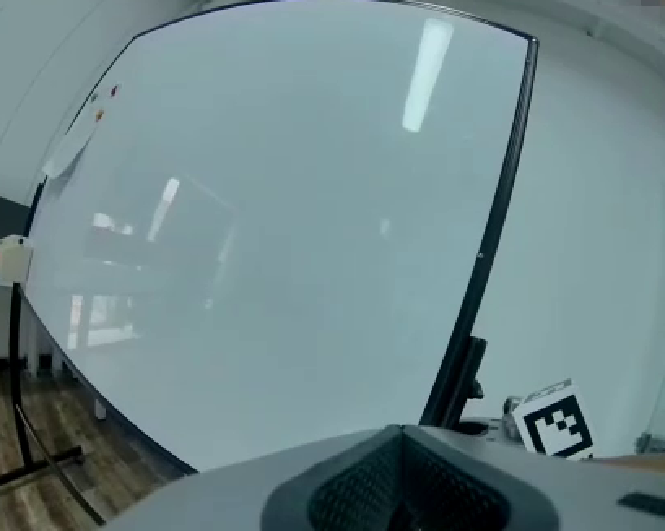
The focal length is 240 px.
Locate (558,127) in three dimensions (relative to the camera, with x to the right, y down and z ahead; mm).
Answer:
(971, -697, 769)

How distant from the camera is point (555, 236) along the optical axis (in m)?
0.692

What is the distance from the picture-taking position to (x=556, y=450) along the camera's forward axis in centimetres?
11.1

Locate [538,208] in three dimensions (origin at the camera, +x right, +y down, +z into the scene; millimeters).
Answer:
(776, -255, 737)

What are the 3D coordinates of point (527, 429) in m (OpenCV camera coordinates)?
(0.159, 0.138, 0.134)

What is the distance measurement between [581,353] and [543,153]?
33.56 inches

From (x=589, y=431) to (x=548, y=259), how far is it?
0.840m

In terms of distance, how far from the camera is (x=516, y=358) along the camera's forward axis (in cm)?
65.5

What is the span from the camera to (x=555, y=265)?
671 millimetres

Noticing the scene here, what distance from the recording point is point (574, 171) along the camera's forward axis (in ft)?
2.321

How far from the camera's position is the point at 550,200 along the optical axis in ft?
2.383

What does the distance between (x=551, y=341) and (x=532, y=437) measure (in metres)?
0.788

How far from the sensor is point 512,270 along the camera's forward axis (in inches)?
28.66

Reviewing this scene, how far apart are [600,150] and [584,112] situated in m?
0.238

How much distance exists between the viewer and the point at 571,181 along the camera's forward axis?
70.6 centimetres

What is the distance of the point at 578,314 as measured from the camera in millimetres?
599
